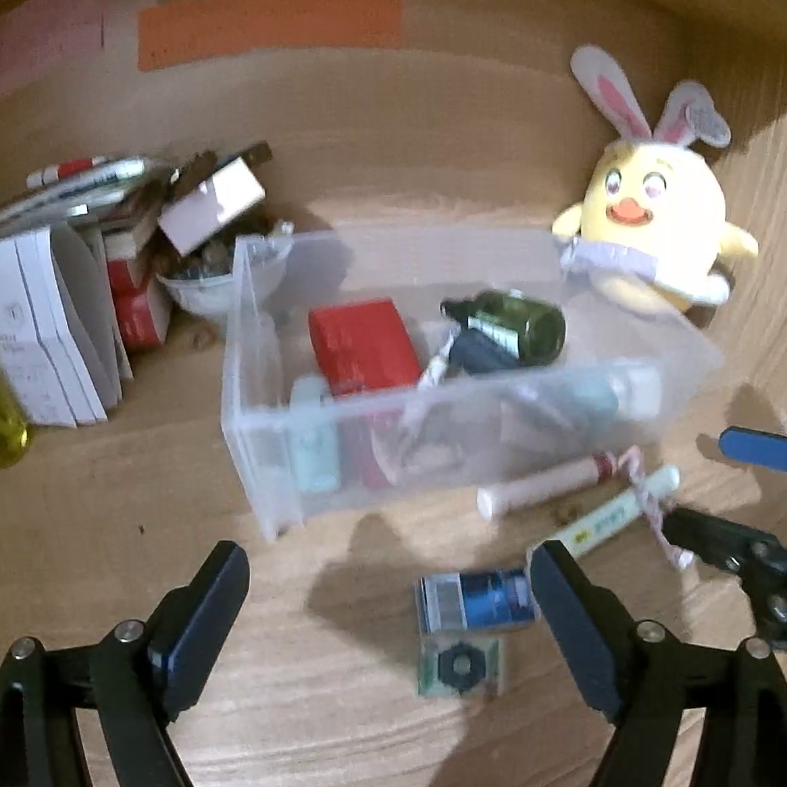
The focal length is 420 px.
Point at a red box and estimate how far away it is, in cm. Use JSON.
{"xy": [363, 340], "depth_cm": 24.1}
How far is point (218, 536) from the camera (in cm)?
18.1
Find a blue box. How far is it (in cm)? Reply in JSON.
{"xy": [474, 596], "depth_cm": 16.0}
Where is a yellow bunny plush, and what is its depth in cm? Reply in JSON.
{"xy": [650, 223], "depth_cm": 26.7}
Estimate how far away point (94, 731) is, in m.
0.107
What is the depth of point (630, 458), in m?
0.198
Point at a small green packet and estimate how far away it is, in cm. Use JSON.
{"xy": [461, 667], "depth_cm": 13.6}
